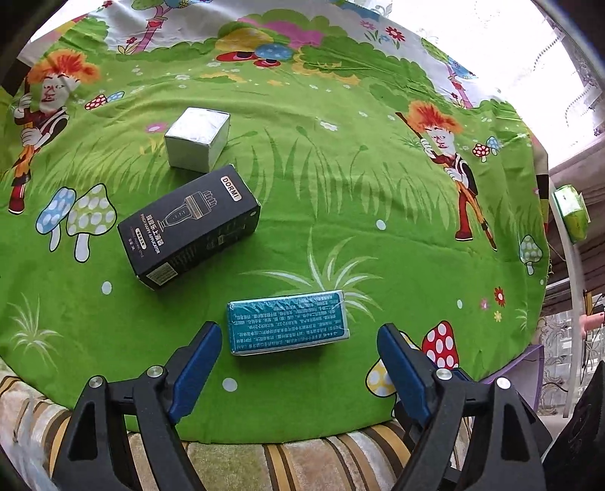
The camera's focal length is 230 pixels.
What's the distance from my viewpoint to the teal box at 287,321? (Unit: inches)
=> Around 5.0 inches.
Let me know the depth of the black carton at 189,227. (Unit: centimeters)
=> Around 11.8 centimeters.
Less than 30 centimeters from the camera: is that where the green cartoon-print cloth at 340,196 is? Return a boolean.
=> True
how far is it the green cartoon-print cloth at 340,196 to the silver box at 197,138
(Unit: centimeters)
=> That's roughly 12.9 centimeters.
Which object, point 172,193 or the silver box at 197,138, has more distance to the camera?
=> My answer is the silver box at 197,138.
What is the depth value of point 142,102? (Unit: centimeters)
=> Roughly 18.0 centimeters.
